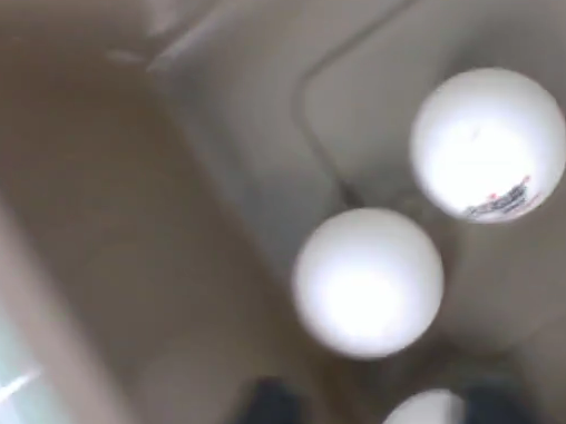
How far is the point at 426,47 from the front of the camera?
0.27 m

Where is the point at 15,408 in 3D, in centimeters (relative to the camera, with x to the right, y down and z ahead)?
(-8.1, 6.0, 31.2)

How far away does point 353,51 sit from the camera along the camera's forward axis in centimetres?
27.5

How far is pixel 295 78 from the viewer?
280 mm

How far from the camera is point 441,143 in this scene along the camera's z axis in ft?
0.80

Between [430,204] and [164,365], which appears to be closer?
[164,365]

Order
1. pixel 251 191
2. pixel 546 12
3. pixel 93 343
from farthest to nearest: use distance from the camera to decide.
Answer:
pixel 251 191 > pixel 546 12 > pixel 93 343

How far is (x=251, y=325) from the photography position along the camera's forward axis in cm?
26.3

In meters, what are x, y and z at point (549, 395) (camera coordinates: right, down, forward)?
(0.070, 0.048, 0.260)

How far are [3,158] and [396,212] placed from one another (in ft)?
0.34

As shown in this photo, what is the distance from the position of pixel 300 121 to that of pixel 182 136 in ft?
0.12

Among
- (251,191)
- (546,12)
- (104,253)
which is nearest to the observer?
(104,253)

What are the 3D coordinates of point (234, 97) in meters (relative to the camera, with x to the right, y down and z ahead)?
(-0.014, -0.033, 0.286)

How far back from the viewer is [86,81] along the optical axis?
10.28 inches

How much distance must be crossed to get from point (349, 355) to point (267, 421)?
0.580ft

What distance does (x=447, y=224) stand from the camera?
268mm

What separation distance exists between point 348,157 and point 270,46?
1.52 inches

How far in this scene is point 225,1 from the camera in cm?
28.1

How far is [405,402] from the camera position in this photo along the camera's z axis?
0.867 ft

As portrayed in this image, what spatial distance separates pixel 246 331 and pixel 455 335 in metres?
0.06

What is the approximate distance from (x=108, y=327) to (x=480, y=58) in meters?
0.12

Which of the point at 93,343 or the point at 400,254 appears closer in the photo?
the point at 93,343

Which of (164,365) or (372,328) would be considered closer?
(164,365)
